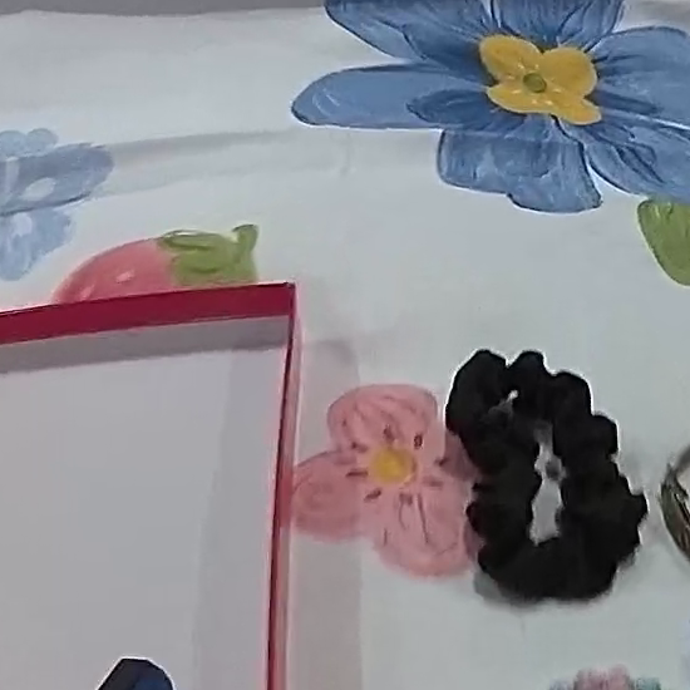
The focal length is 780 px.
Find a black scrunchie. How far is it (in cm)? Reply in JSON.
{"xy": [499, 403], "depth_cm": 25.8}
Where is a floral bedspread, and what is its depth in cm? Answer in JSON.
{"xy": [478, 1], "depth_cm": 43.3}
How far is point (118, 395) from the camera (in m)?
0.27
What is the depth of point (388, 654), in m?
0.21
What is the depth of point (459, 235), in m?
0.33
